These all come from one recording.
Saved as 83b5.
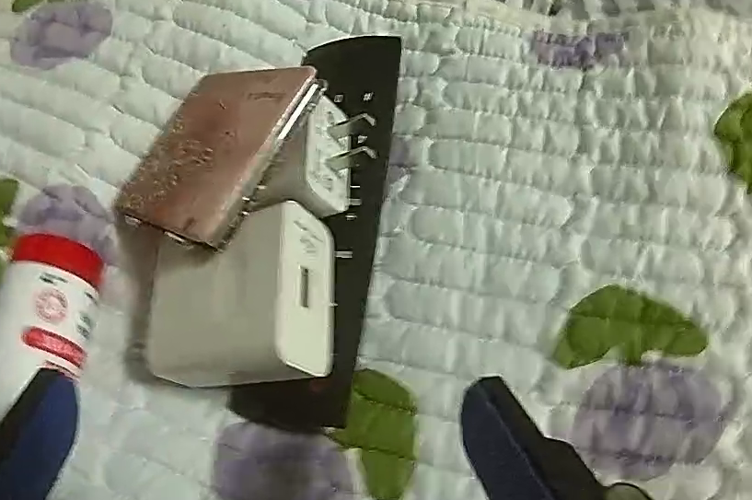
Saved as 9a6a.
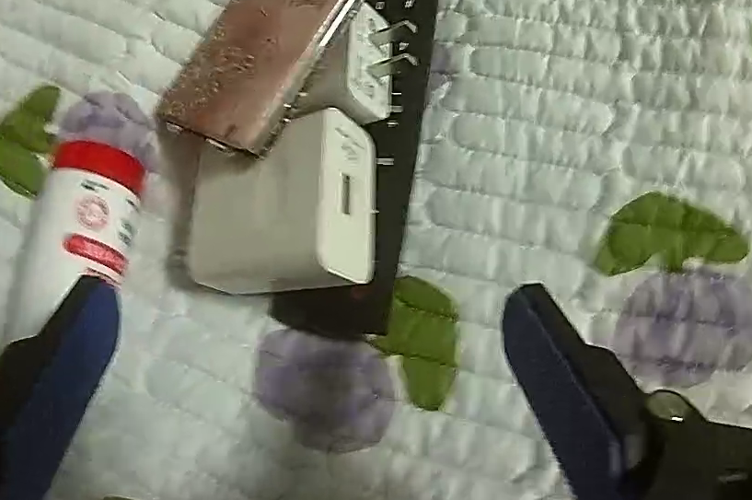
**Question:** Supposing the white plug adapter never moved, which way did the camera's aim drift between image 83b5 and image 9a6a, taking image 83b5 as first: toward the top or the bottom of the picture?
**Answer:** the bottom

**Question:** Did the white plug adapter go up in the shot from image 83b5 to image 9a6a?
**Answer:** yes

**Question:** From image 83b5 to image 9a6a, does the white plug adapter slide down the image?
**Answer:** no

